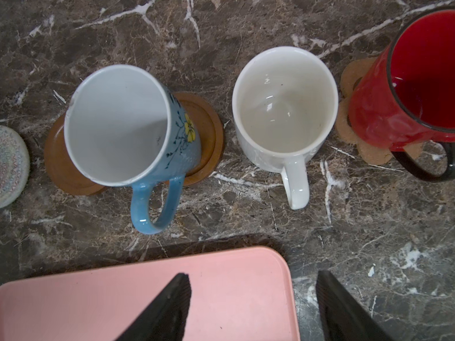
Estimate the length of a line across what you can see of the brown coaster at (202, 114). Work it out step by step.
True size ≈ 9.6 cm
Edge pixels: (197, 95), (206, 177)
Apparent size = √((206 − 197)² + (177 − 95)²) = 82 px
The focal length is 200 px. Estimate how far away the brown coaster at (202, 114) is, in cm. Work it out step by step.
Depth = focal length × true size / apparent size = 200 × 9.6 / 82 = 23.4 cm
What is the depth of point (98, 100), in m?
0.155
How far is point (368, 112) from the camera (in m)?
0.179
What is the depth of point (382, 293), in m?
0.223
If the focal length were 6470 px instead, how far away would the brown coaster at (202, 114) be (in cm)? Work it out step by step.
Depth = focal length × true size / apparent size = 6470 × 9.6 / 82 = 757.5 cm
